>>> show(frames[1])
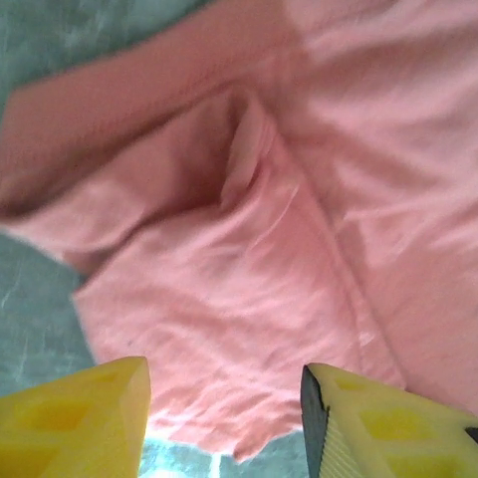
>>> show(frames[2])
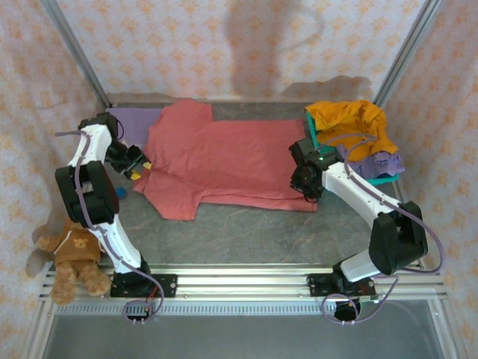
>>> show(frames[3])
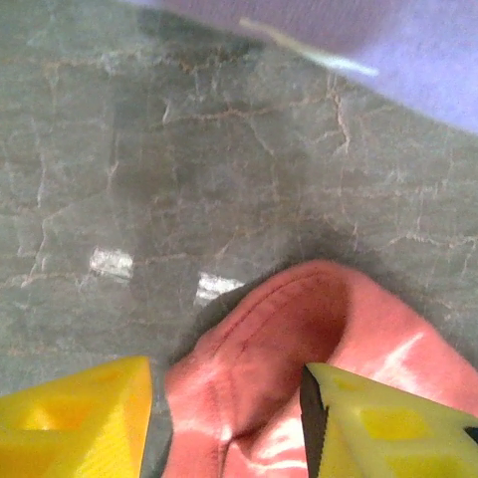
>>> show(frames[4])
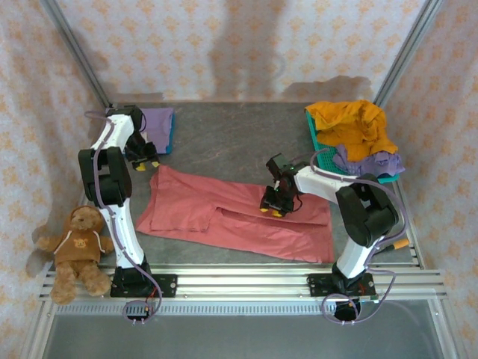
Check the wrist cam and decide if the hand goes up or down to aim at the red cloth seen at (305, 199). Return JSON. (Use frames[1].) {"result": "up"}
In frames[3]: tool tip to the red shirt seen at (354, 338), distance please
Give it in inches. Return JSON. {"result_in": 1.7}
